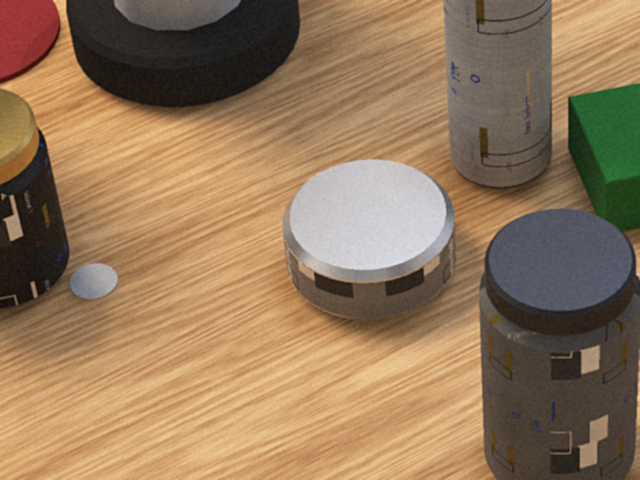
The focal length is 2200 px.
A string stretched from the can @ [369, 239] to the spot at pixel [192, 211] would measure 11.7 cm.
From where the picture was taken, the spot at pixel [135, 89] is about 119.0 cm away.
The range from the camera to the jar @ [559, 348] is 90.8 cm.
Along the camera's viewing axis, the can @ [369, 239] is 106.6 cm out.
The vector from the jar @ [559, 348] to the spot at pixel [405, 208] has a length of 19.1 cm.
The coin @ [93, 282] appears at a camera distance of 110.6 cm.
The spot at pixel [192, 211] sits 114.0 cm from the camera.
